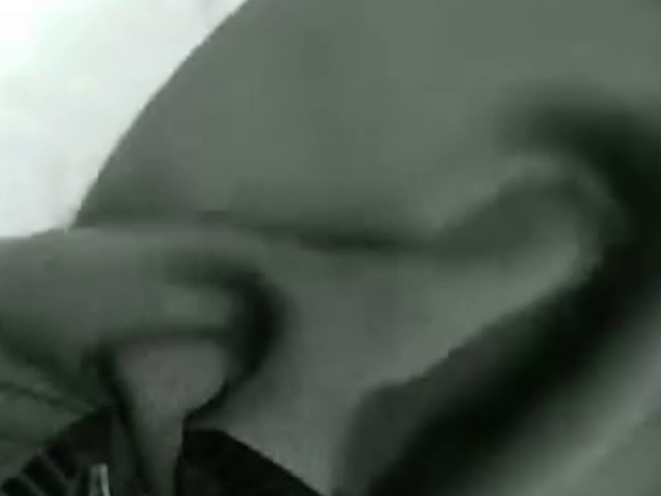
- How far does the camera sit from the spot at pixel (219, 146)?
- 15.2 centimeters
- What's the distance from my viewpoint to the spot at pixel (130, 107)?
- 15.6 centimeters
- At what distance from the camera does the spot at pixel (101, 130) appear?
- 15.7 centimeters
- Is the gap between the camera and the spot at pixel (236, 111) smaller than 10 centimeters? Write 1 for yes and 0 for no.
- 0
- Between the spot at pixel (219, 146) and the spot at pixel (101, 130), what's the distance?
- 2.2 centimeters
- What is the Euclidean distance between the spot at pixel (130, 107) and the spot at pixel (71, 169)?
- 1.5 centimeters
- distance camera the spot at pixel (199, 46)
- 15.4 centimeters
